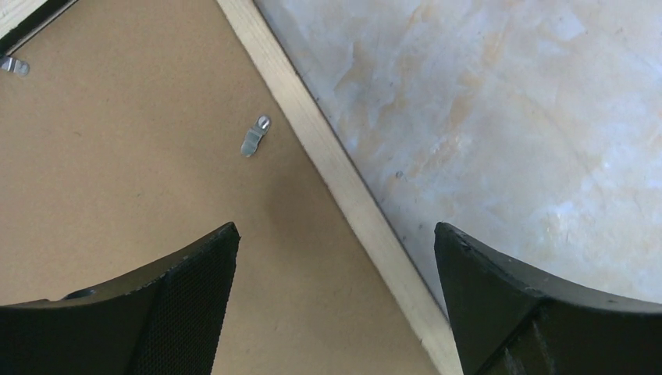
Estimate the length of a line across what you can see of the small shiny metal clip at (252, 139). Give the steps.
Physical size ≈ 2.3 cm
Opposite edges: (244, 155), (266, 115)
Size in pixels = √((266 − 244)² + (155 − 115)²) = 46 px
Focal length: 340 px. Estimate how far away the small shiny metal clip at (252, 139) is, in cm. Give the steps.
Depth = focal length × physical size ÷ size in pixels = 340 × 2.3 ÷ 46 = 17.0 cm
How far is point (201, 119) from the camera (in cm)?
17.9
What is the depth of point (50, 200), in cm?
19.6
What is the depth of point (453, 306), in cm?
12.3
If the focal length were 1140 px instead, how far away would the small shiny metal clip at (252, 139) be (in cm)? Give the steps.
Depth = focal length × physical size ÷ size in pixels = 1140 × 2.3 ÷ 46 = 57.0 cm
